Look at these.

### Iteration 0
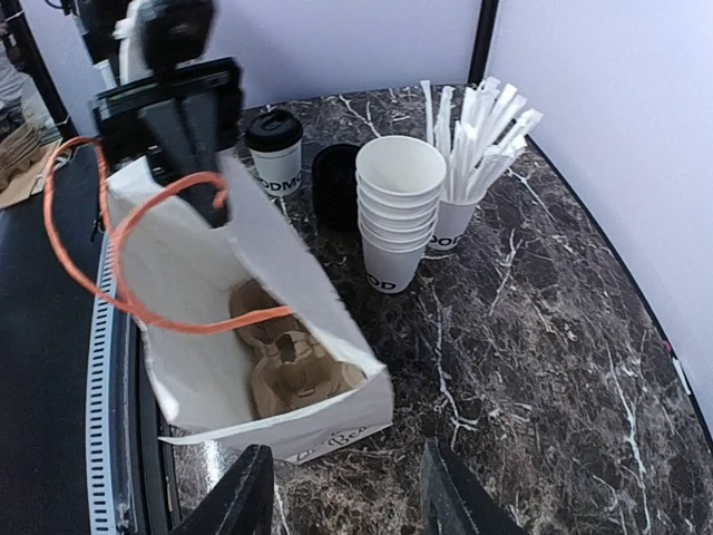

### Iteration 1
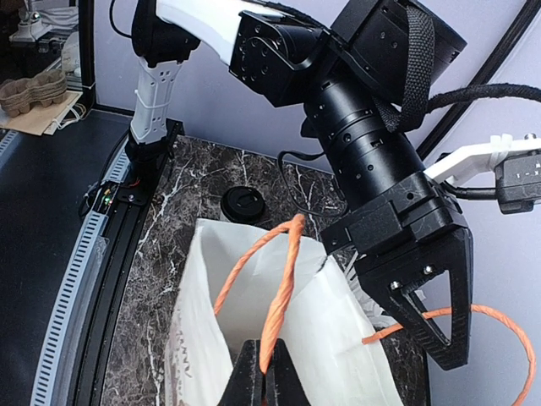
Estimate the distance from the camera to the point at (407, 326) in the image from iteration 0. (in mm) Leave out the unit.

474

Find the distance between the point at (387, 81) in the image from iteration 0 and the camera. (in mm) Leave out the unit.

857

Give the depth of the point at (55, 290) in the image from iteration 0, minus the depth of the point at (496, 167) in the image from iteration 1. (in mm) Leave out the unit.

383

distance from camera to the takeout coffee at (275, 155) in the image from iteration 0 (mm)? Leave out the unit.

525

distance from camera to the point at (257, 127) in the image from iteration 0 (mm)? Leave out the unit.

521

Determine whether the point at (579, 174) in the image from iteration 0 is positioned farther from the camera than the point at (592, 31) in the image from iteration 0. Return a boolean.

True

